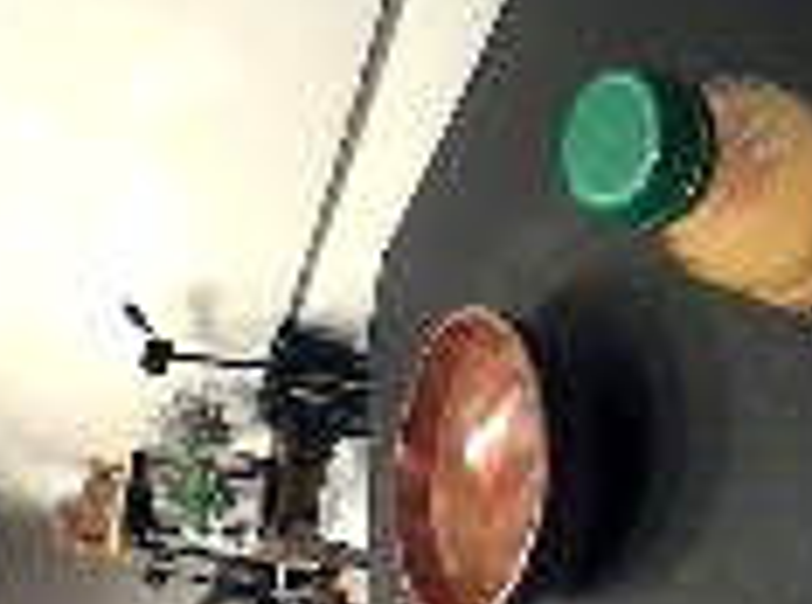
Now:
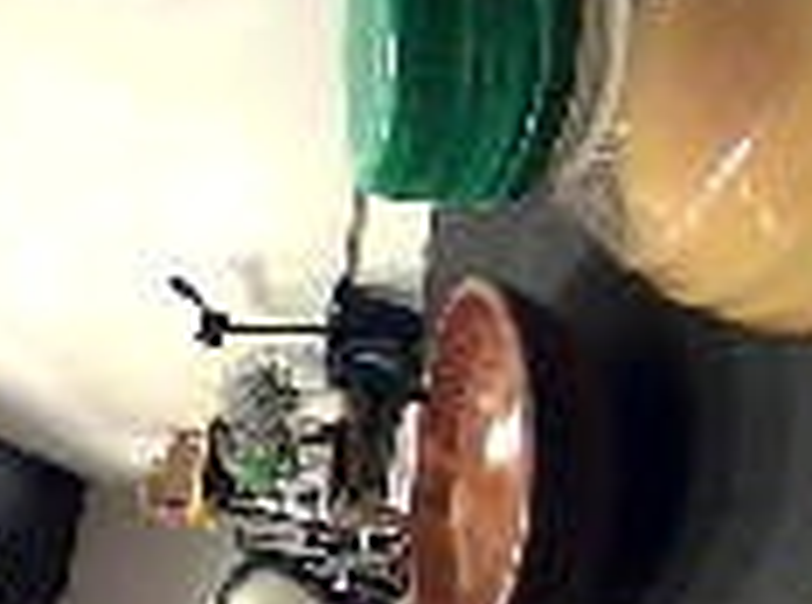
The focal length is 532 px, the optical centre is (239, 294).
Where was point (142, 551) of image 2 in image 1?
[46, 588]
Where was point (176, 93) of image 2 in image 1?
[159, 125]
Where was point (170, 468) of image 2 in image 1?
[85, 501]
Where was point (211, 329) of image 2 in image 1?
[156, 357]
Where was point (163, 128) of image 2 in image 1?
[139, 156]
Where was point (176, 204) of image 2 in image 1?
[137, 232]
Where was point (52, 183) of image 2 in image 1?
[13, 200]
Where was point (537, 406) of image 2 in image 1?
[545, 393]
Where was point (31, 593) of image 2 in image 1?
out of view
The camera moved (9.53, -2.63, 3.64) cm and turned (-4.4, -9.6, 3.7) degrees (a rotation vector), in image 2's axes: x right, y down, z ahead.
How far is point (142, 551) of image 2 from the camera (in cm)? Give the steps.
In image 1: (46, 588)
Lens distortion: too large to triangulate
Depth ≈ 638.9 cm
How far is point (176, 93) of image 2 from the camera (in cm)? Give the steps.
In image 1: (159, 125)
Lens distortion: small
Without the rotation = (159, 125) rotated by (4.4, 9.6, -3.7) degrees = (236, 84)
Parallax in x = 236 − 176 = 60 px
Pixels from centre = 236 − 239 = -3 px
Depth = (focal length × move right − pixels from centre × move ahead) / parallax = (532 × 9.53 − (-3) × 3.64) / 60 = (5069.96 − (-10.92)) / 60 = 5080.88 / 60 = 84.7 cm
